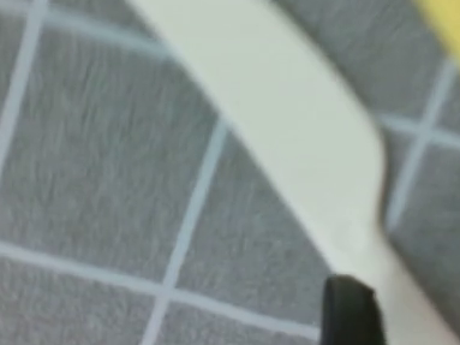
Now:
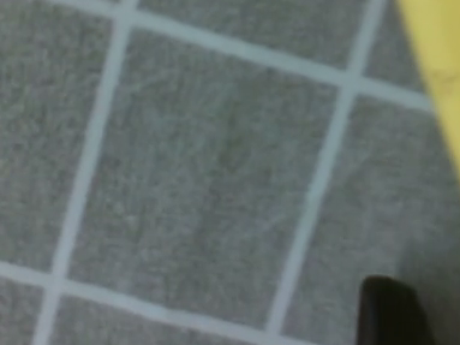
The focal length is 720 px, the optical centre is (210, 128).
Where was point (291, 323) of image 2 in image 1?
[450, 123]
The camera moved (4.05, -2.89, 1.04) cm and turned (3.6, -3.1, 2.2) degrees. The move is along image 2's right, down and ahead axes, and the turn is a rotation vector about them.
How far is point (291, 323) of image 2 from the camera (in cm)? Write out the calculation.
Match in image 1: (450, 123)
Lens distortion: small
Without the rotation = (450, 123) rotated by (-3.6, 3.1, -2.2) degrees = (495, 158)
Disparity in x = 495 - 291 = 204 px
Pixels from centre = 495 - 210 = 285 px
Depth = (focal length * move right - pixels from centre * move ahead) / disparity = (720 * 4.05 - 285 * 1.04) / 204 = (2916 - 296.4) / 204 = 2619.6 / 204 = 12.8 cm
